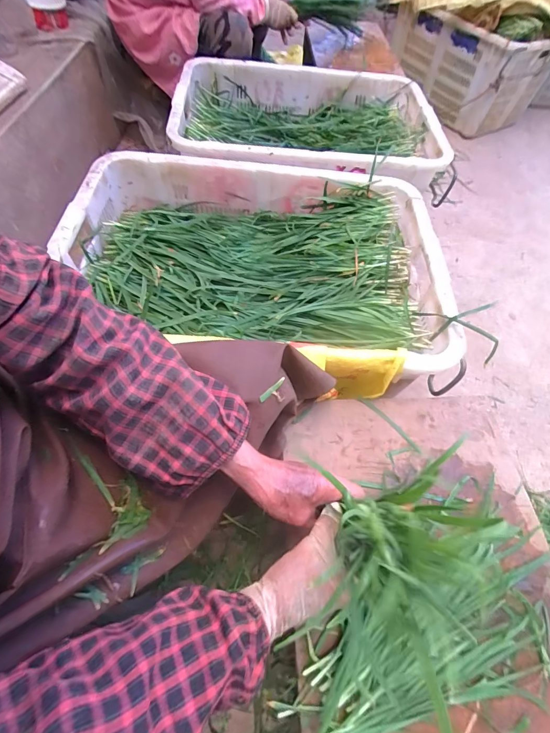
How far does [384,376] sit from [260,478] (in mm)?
258

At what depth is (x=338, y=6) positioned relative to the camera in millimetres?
999

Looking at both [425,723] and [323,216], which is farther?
[323,216]

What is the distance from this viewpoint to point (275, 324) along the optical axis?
0.630 m

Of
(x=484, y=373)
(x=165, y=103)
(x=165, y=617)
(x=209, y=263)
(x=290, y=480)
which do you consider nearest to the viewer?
(x=165, y=617)

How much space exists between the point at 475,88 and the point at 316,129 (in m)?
0.999

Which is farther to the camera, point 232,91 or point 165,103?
point 165,103

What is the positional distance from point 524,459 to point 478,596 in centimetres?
52.6

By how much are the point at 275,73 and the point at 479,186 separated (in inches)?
36.33

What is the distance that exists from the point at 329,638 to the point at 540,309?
1.113 meters

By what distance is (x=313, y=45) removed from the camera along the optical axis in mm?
1078

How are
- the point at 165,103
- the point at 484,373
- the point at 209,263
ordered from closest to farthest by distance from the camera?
1. the point at 209,263
2. the point at 484,373
3. the point at 165,103

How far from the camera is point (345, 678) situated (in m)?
0.403

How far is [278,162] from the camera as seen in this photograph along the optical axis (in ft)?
2.506

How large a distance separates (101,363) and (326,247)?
1.718 ft

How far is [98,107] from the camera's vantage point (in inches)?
43.31

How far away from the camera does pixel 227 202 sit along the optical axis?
0.788 meters

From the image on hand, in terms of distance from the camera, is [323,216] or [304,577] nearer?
[304,577]

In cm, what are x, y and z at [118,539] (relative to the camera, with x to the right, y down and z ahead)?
(-17.1, 18.9, 41.5)

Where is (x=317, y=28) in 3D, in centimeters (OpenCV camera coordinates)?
(13.4, -107.0, 105.1)

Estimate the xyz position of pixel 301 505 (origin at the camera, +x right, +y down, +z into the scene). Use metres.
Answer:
(0.029, 0.149, 0.397)

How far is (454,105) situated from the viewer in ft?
4.681

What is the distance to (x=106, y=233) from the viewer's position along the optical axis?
692mm
